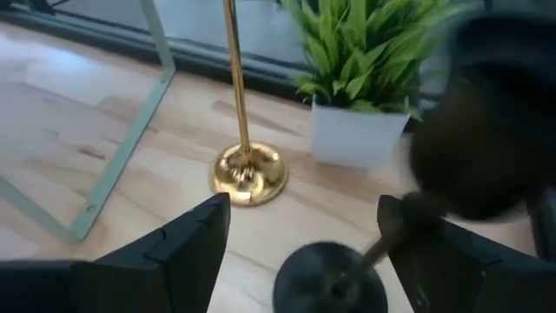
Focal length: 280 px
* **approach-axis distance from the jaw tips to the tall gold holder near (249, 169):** 4.6 inches
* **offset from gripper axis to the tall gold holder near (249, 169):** 1.3 inches left, 1.3 inches down
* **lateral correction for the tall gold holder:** 1.3 inches left
